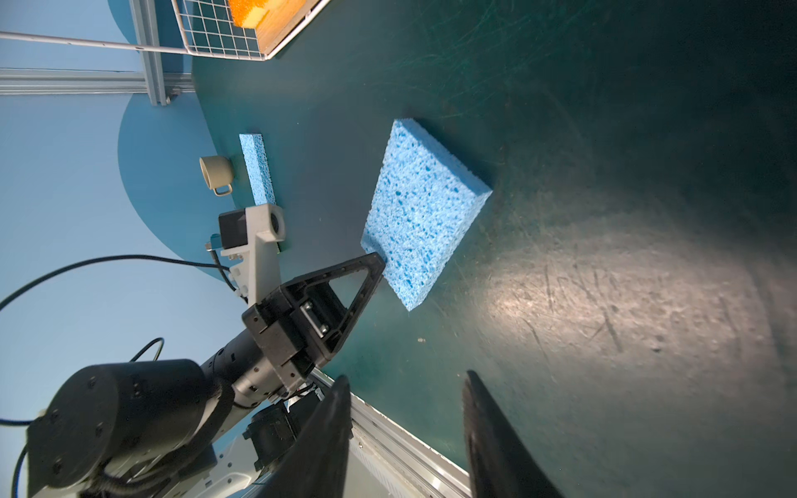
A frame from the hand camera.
Input: how far is the blue sponge at pixel (430, 196) off the gripper centerline, left or right in cm?
Output: 2 centimetres to the right
Input: How far forward until the jaws are level with the blue sponge at pixel (430, 196) in cm?
Output: Around 11 centimetres
Input: Am I supposed to move up or down in my camera frame to point at the blue sponge at pixel (430, 196)?
Output: Up
